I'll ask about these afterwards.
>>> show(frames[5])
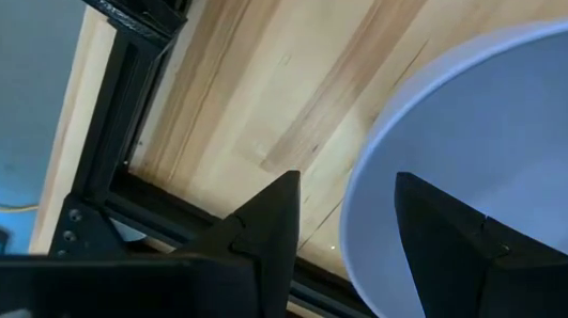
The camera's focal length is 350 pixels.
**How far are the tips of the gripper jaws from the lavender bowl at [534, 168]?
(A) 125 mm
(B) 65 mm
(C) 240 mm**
A

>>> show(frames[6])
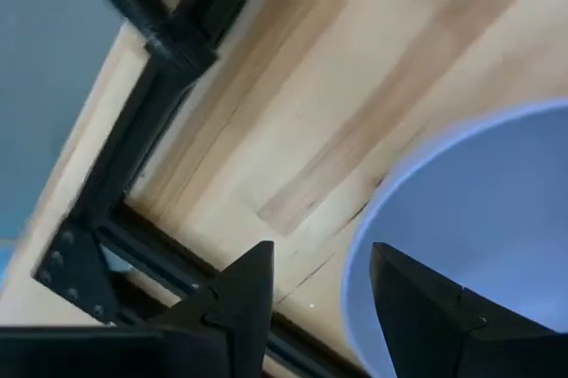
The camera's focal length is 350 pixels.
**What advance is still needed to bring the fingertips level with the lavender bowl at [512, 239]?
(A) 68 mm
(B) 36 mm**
A

